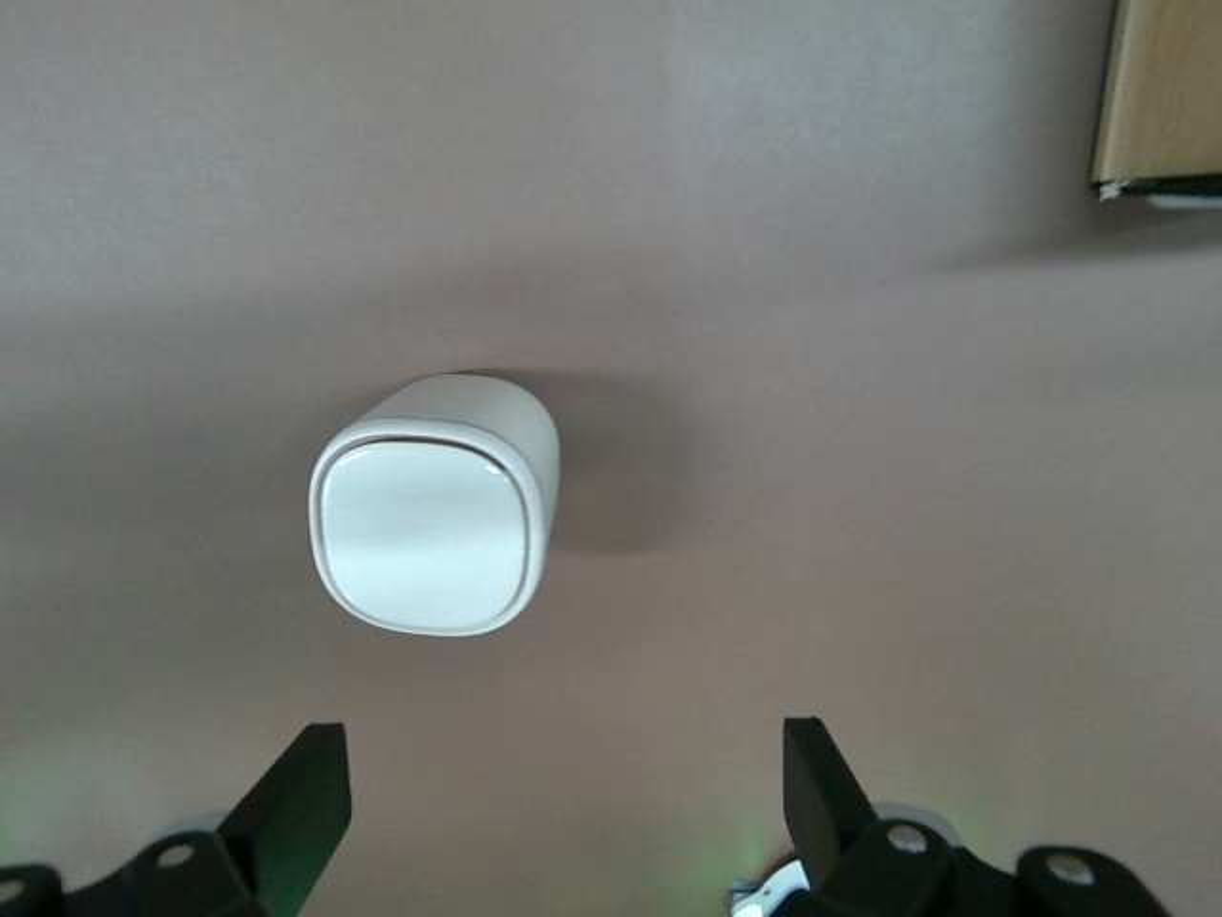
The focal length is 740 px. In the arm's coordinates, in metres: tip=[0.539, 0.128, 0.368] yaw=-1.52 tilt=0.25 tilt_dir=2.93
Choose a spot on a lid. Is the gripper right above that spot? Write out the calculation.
Lid: pixel (422, 543)
Where the gripper would land: (641, 340)
Error right in the image ≈ -0.117 m
Error up in the image ≈ -0.082 m
Image right, in the arm's axes = (cos(yaw), sin(yaw)) = (cos(-1.52), sin(-1.52)) = (0.051, -0.999)
Image up, in the arm's axes = (-sin(yaw), cos(yaw)) = (0.999, 0.051)
Move = error right · image right + error up · image up = -0.117 · (0.051, -0.999) + (-0.082) · (0.999, 0.051) = (-0.088, 0.113) m
Target = tip + move = (0.539, 0.128) + (-0.088, 0.113) = (0.451, 0.241) m
Length of the move = √((-0.088)² + 0.113²) = 0.143 m
Lined up (within 0.02 m)? 0.143 ≥ 0.02, so no
